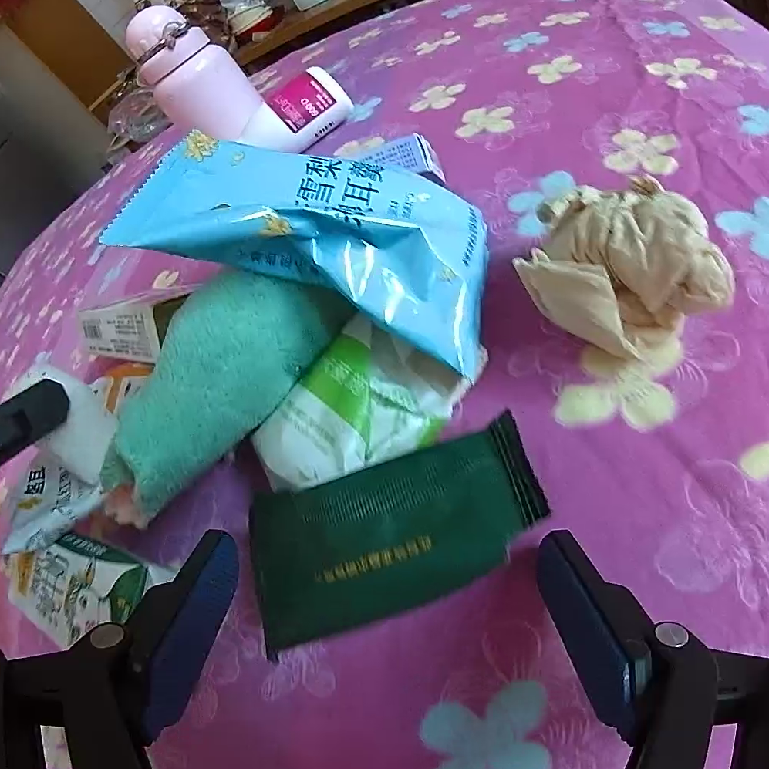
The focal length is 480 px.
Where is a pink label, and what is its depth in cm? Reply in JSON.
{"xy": [300, 102], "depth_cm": 27.3}
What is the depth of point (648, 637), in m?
0.07
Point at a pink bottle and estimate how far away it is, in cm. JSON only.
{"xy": [202, 88], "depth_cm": 27.0}
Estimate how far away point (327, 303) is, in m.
0.16
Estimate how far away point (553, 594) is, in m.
0.10
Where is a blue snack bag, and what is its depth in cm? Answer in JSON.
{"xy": [377, 234], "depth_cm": 13.0}
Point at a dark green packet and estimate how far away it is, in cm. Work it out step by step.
Position in the image: (360, 548)
Edges: (366, 468), (417, 605)
Span in the image = √((417 − 366)² + (605 − 468)²) = 146 px
True span ≈ 3.8 cm
Depth = focal length × true span / span in the image = 480 × 3.8 / 146 = 12.5 cm
